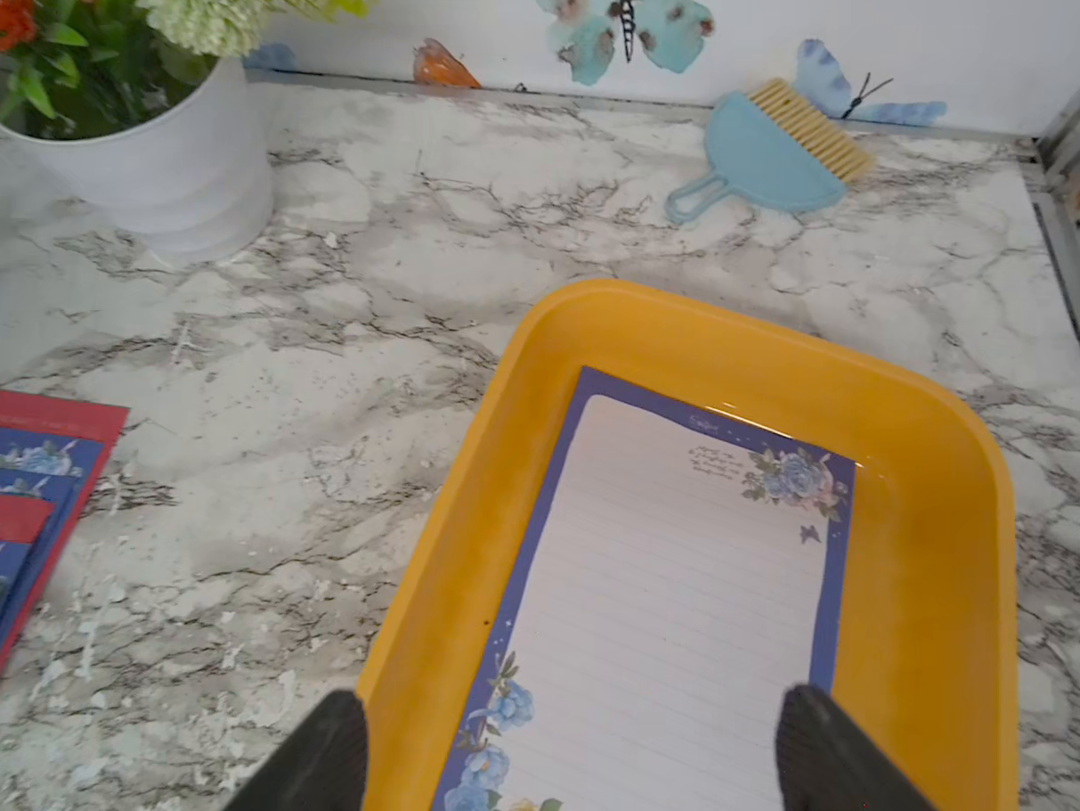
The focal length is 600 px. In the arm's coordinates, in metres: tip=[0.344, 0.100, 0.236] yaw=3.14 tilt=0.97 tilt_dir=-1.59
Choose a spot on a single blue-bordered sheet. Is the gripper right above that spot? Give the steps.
Single blue-bordered sheet: pixel (660, 623)
Going straight down, the gripper lands at: (544, 738)
Gap right in the image ≈ 0.059 m
Gap up in the image ≈ 0.048 m
Image right, in the arm's axes = (cos(yaw), sin(yaw)) = (cos(3.14), sin(3.14)) = (-1.000, 0.002)
Image up, in the arm's axes = (-sin(yaw), cos(yaw)) = (-0.002, -1.000)
Move = gap right × image right + gap up × image up = 0.059 × (-1.000, 0.002) + 0.048 × (-0.002, -1.000) = (-0.059, -0.048) m
Target = tip + move = (0.344, 0.100) + (-0.059, -0.048) = (0.285, 0.052) m
Length of the move = √((-0.059)² + (-0.048)²) = 0.076 m
Lined up (within 0.02 m)? 0.076 ≥ 0.02, so no
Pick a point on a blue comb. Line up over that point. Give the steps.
Blue comb: pixel (762, 155)
Going straight down, the gripper lands at: (544, 738)
Gap right in the image ≈ 0.157 m
Gap up in the image ≈ 0.357 m
Image right, in the arm's axes = (cos(yaw), sin(yaw)) = (cos(3.14), sin(3.14)) = (-1.000, 0.002)
Image up, in the arm's axes = (-sin(yaw), cos(yaw)) = (-0.002, -1.000)
Move = gap right × image right + gap up × image up = 0.157 × (-1.000, 0.002) + 0.357 × (-0.002, -1.000) = (-0.158, -0.357) m
Target = tip + move = (0.344, 0.100) + (-0.158, -0.357) = (0.186, -0.257) m
Length of the move = √((-0.158)² + (-0.357)²) = 0.390 m
Lined up before the move (within 0.02 m)? 0.390 ≥ 0.02, so no
